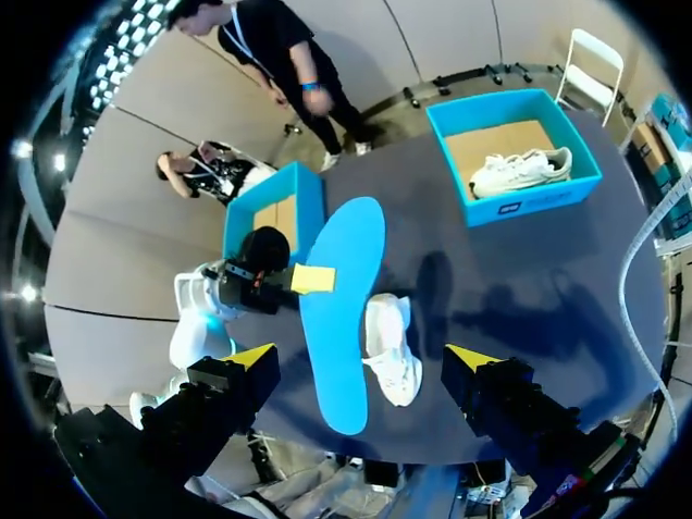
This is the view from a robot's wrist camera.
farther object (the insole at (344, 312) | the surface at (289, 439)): The surface at (289, 439).
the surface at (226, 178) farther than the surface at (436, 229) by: 0.9 m.
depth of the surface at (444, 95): 1.4 m.
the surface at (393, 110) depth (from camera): 1.6 m.
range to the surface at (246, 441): 1.7 m.
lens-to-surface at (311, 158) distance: 2.0 m.
